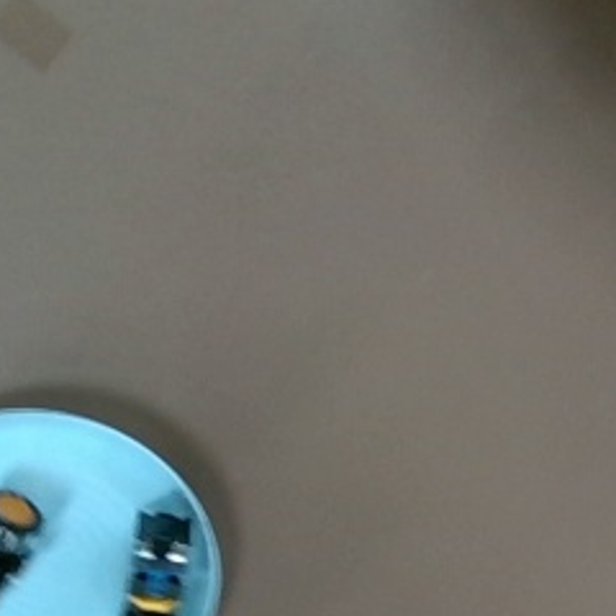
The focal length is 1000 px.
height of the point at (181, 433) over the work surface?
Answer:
0 millimeters
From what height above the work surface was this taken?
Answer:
506 millimeters
